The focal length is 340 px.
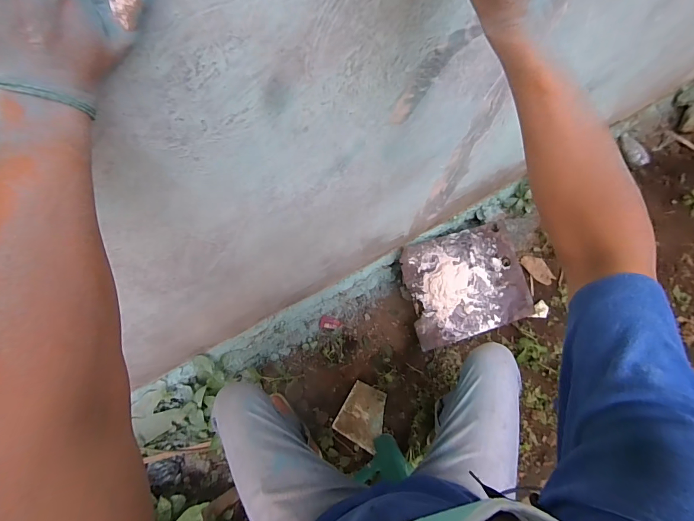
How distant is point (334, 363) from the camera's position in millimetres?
1189

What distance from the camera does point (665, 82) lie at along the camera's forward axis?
1216 mm

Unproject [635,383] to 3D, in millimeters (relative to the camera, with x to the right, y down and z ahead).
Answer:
(195, 84, 234)

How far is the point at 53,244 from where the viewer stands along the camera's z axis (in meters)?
0.22

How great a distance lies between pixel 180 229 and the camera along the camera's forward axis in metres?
0.54

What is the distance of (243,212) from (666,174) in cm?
165.8

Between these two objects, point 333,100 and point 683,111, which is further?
point 683,111

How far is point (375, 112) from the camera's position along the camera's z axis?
53.4 cm

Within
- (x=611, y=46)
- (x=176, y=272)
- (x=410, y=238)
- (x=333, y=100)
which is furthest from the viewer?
(x=410, y=238)

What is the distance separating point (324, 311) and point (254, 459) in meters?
0.63

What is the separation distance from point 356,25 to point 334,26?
0.097ft

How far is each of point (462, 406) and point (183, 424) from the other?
91.4cm

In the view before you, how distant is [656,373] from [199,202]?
20.85 inches

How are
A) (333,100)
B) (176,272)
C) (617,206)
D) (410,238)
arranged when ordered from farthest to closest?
(410,238) → (176,272) → (333,100) → (617,206)

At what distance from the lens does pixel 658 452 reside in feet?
0.66

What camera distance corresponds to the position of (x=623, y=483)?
0.658 feet

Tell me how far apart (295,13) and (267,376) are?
108.1 cm

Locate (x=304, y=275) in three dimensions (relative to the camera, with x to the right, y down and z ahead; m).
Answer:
(-0.120, 0.041, 0.977)

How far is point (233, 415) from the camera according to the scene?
69.4 centimetres

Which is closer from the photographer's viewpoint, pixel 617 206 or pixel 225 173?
pixel 617 206

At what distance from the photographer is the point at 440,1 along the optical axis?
1.360 ft

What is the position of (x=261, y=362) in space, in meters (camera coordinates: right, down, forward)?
(-0.298, 0.353, 1.198)

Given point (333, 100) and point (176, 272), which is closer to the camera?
point (333, 100)
